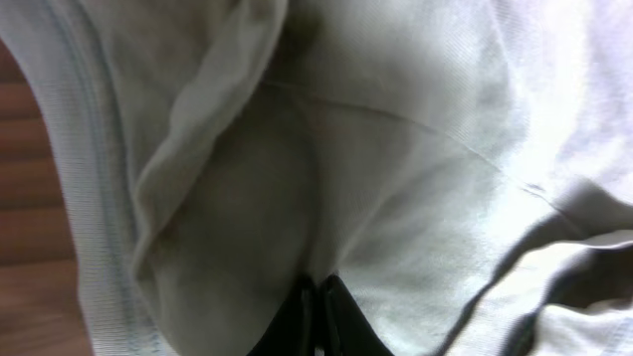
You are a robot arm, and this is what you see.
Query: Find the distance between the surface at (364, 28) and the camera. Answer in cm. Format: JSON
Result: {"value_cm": 8.7}
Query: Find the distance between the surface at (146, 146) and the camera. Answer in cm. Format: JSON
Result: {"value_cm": 8.5}
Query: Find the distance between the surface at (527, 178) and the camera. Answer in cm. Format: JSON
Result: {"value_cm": 10.4}
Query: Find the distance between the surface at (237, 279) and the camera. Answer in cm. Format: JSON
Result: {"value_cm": 9.6}
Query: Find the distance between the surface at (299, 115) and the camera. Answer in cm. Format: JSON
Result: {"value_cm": 9.0}
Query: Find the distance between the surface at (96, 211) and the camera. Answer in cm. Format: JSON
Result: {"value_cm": 8.6}
